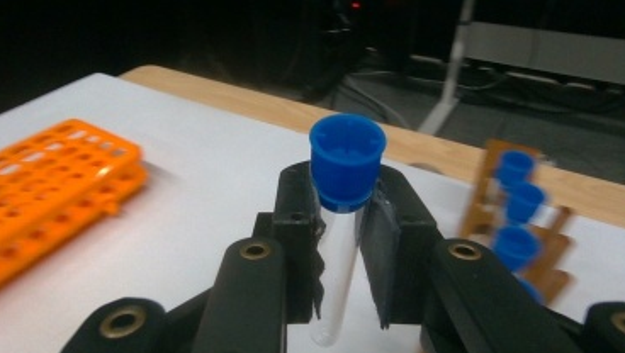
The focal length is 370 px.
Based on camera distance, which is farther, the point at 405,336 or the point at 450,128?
the point at 450,128

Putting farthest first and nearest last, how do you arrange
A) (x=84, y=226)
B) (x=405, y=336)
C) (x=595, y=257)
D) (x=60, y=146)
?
(x=60, y=146) > (x=84, y=226) > (x=595, y=257) > (x=405, y=336)

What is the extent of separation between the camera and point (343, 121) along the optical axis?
0.071 meters

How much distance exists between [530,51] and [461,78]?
49.9 centimetres

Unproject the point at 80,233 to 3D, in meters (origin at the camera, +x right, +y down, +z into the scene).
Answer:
(-0.212, 0.052, 0.330)

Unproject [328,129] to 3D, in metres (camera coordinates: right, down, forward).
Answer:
(0.003, -0.009, 0.071)

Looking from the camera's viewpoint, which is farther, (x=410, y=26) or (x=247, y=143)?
(x=410, y=26)

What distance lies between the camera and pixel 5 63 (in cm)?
99.4

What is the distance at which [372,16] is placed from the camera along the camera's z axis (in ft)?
6.529

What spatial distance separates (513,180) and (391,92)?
5.822 ft

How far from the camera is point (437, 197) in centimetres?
35.9

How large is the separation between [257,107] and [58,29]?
97.3cm

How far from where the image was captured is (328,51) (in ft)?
5.844

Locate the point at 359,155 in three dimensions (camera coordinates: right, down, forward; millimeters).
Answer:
(9, -4, 71)

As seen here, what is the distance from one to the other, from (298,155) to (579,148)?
151.3cm

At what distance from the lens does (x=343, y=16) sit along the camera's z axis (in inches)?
75.46

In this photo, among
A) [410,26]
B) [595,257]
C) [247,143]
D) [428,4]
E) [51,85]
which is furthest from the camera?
[428,4]

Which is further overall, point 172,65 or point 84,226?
point 172,65

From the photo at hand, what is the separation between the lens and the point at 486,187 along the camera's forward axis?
24.0 centimetres

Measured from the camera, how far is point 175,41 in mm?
1581

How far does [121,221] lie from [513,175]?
12.74 inches

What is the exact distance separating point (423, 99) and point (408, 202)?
73.47 inches

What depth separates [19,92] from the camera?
104.5cm
